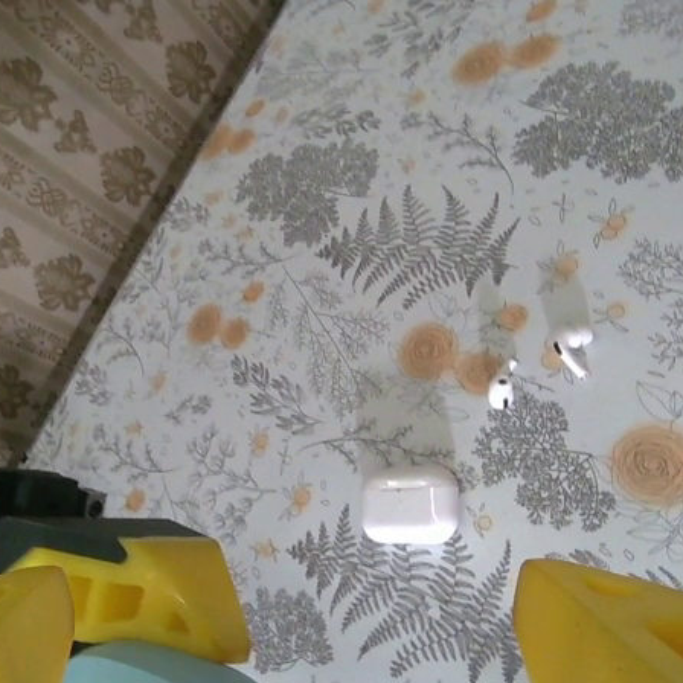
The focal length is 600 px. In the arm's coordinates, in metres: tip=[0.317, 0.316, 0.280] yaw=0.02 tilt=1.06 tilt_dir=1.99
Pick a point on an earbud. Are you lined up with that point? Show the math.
Earbud: pixel (500, 387)
Spot straight below the gripper: (598, 651)
Gap right in the picture ≈ -0.015 m
Gap up in the picture ≈ 0.136 m
Picture right, in the arm's axes = (cos(yaw), sin(yaw)) = (cos(0.02), sin(0.02)) = (1.000, 0.020)
Picture up, in the arm's axes = (-sin(yaw), cos(yaw)) = (-0.020, 1.000)
Move = gap right * picture right + gap up * picture up = -0.015 * (1.000, 0.020) + 0.136 * (-0.020, 1.000) = (-0.018, 0.136) m
Goal = tip + move = (0.317, 0.316) + (-0.018, 0.136) = (0.299, 0.452) m
Distance to move = sqrt((-0.018)^2 + 0.136^2) = 0.137 m
Lined up (within 0.02 m)? 0.137 >= 0.02, so no
